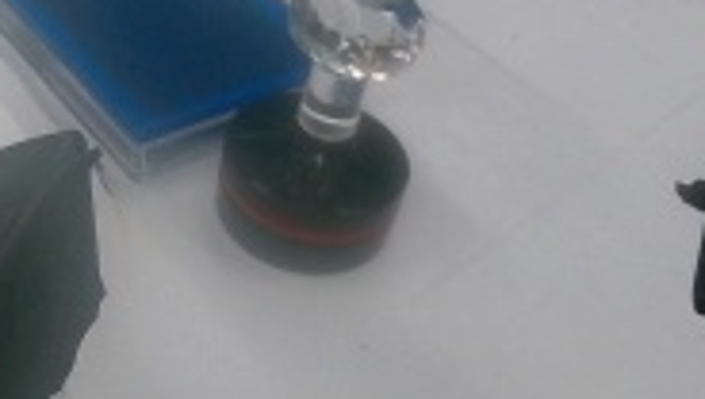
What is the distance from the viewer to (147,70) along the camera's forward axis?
0.25 meters

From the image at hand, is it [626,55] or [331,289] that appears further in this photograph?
[626,55]

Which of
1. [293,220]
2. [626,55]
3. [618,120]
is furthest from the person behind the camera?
[626,55]

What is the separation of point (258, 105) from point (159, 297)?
62mm

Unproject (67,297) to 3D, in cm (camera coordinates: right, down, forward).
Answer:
(-3.1, 1.0, 8.9)

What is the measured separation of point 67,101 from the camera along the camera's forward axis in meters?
0.25

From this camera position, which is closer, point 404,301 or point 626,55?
point 404,301

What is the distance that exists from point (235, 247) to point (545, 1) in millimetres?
218

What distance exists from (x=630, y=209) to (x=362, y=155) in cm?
10.8

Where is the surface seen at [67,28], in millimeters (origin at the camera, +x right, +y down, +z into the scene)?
(-91, -54, 260)

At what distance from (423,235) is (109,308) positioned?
0.309 feet

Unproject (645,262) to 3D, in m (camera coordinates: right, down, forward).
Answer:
(0.092, 0.020, 0.266)

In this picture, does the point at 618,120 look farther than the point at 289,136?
Yes

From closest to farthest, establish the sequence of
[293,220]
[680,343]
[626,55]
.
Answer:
[293,220] → [680,343] → [626,55]

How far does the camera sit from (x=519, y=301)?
9.51 inches

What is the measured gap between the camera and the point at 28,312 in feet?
0.26

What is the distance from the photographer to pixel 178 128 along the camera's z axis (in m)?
0.24

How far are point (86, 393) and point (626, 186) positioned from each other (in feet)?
0.63

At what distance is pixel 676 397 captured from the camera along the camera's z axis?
0.23 metres

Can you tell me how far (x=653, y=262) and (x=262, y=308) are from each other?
12.9 centimetres

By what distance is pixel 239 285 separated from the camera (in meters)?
0.22

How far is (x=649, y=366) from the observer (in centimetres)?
23.5

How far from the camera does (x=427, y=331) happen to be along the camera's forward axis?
0.738 ft
